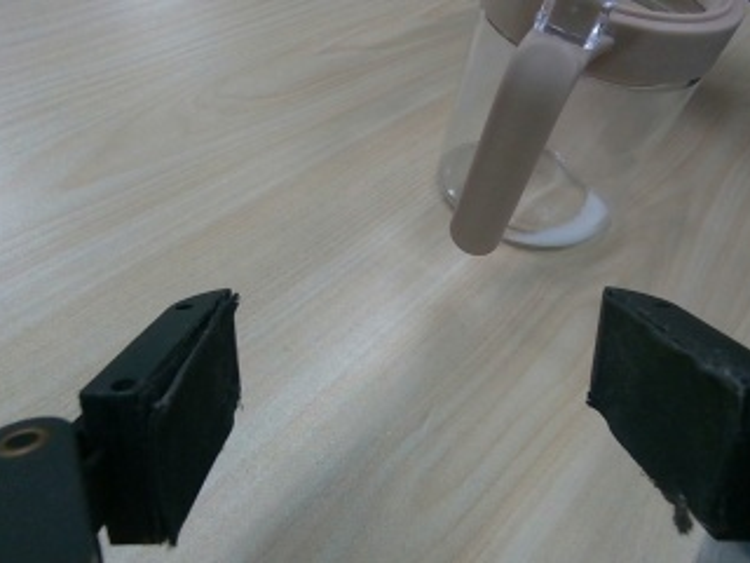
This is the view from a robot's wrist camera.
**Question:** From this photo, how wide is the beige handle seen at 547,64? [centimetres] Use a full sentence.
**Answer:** For the beige handle seen at 547,64, the width is 1.7 cm.

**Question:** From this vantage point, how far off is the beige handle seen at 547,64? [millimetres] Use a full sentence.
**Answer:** The camera is separated from the beige handle seen at 547,64 by 129 mm.

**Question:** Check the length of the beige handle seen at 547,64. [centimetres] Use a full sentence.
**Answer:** Tip to tip, the beige handle seen at 547,64 measures about 6.8 cm.

